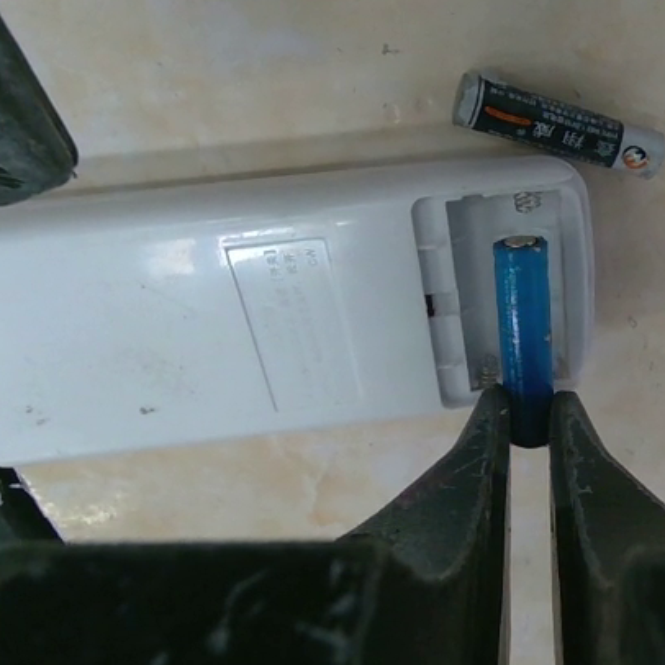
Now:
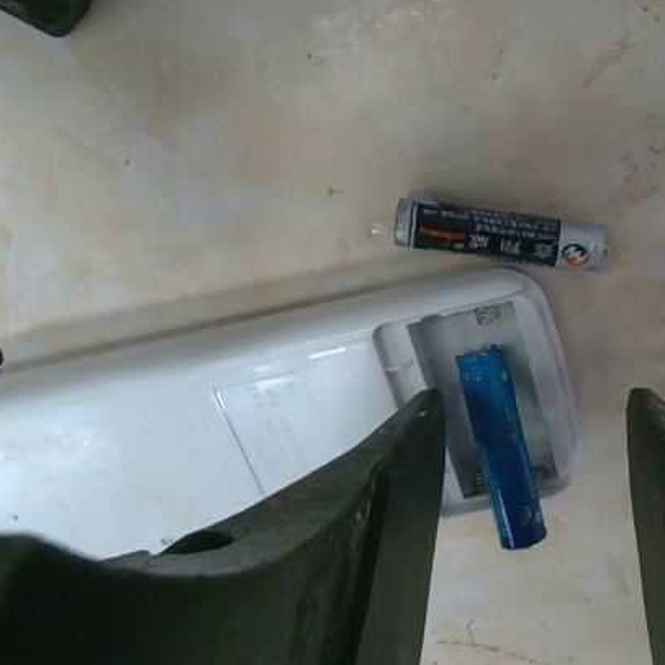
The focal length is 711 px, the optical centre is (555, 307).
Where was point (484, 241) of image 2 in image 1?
[548, 131]
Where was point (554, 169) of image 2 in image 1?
[622, 66]
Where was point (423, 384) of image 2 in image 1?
[451, 266]
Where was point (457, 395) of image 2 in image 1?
[485, 282]
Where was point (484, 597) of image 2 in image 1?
hidden
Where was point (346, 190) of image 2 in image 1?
[402, 51]
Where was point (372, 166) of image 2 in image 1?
[437, 29]
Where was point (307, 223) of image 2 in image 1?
[352, 81]
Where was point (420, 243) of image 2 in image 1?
[481, 123]
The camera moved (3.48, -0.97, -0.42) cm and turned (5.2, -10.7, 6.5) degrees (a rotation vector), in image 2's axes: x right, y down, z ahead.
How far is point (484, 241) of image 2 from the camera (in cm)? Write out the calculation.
In image 1: (548, 131)
Lens distortion: small
Corrected for the turn = (548, 131) rotated by (-5.2, 10.7, -6.5) degrees = (664, 191)
Disparity in x = 664 - 484 = 180 px
Pixels from centre = 664 - 555 = 109 px
Depth = (focal length * move right - pixels from centre * move ahead) / disparity = (711 * 3.48 - 109 * (-0.42)) / 180 = (2474.28 - (-45.78)) / 180 = 2520.06 / 180 = 14.0 cm
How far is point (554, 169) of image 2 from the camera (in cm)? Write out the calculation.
In image 1: (622, 66)
Lens distortion: small
Corrected for the turn = (622, 66) rotated by (-5.2, 10.7, -6.5) degrees = (731, 116)
Disparity in x = 731 - 554 = 177 px
Pixels from centre = 731 - 555 = 176 px
Depth = (focal length * move right - pixels from centre * move ahead) / disparity = (711 * 3.48 - 176 * (-0.42)) / 177 = (2474.28 - (-73.92)) / 177 = 2548.2 / 177 = 14.4 cm
